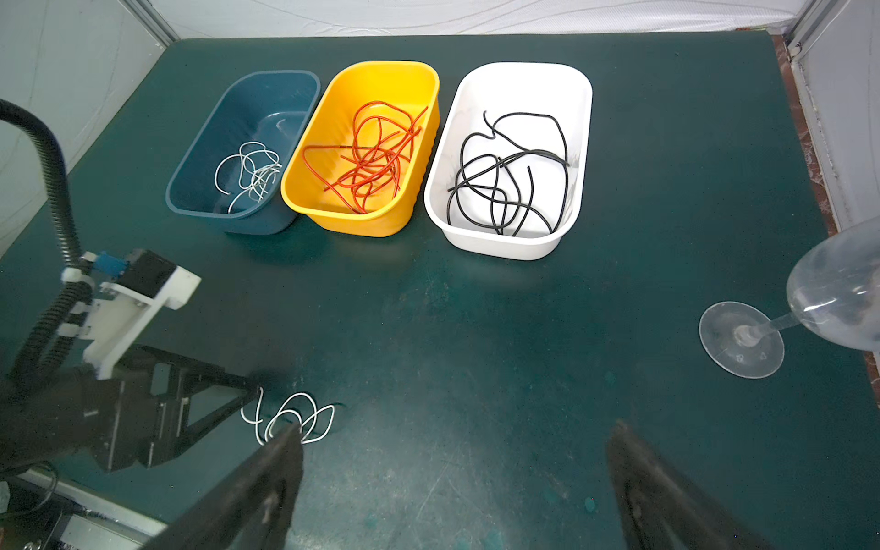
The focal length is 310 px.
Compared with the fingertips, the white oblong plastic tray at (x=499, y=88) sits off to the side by 6.6 cm to the right.
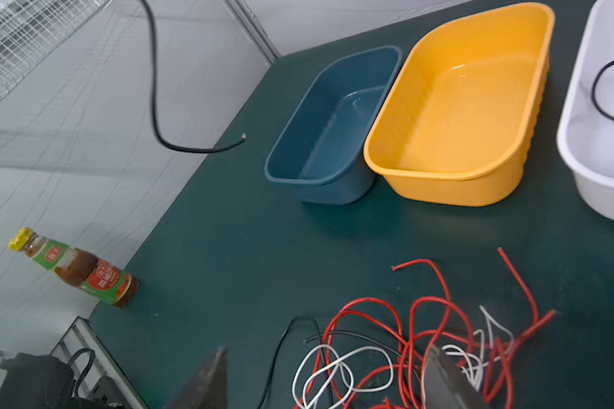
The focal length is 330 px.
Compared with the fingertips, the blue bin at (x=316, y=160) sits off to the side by 0.6 cm to the left.
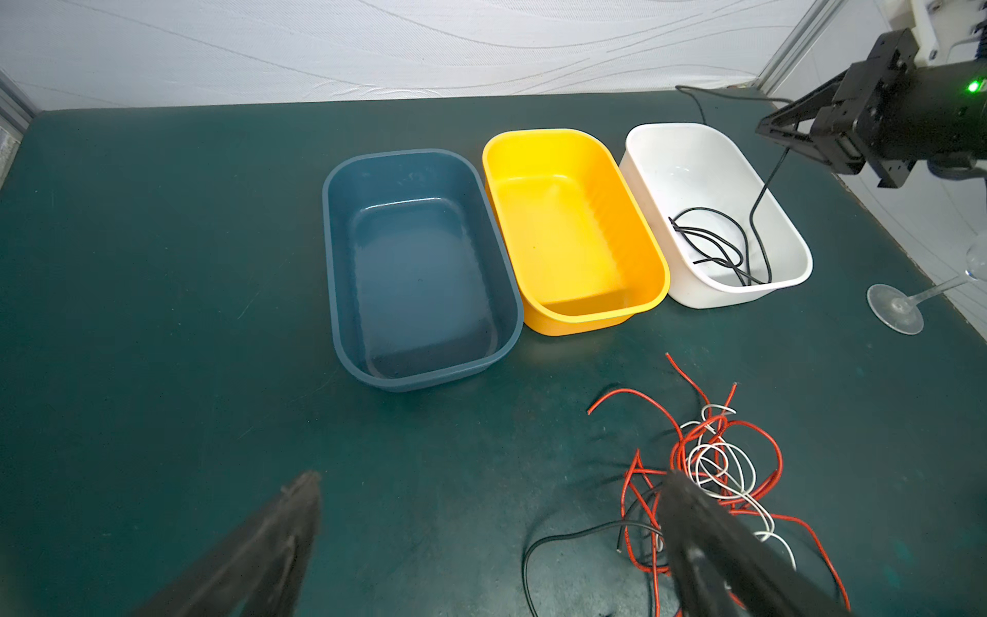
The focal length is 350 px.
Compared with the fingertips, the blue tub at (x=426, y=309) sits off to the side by 6.0 cm to the left.
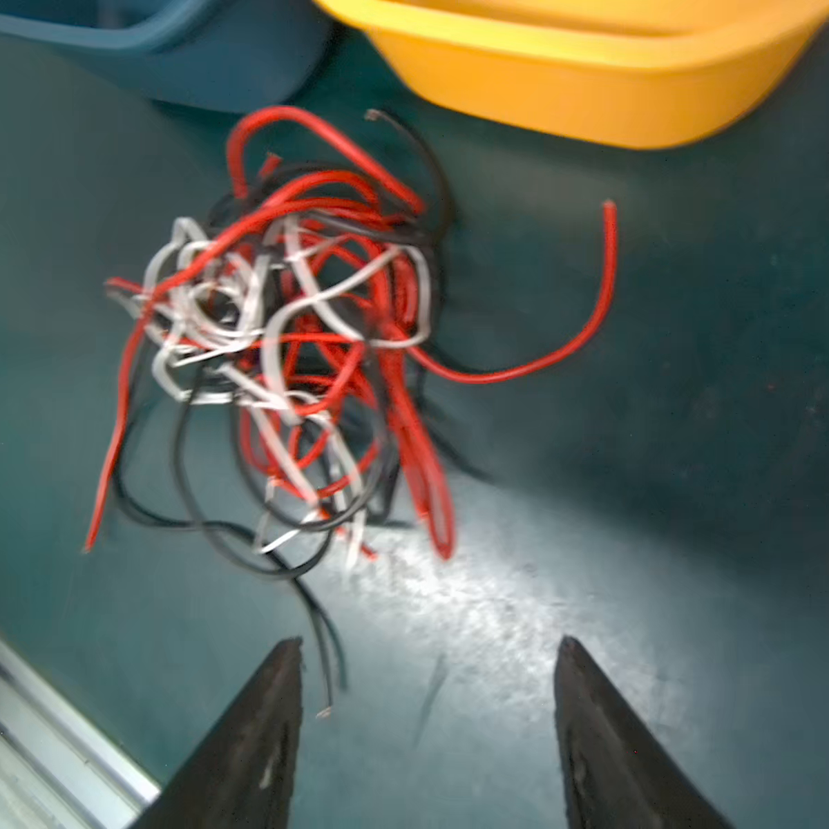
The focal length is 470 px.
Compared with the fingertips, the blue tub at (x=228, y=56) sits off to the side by 7.0 cm to the left.
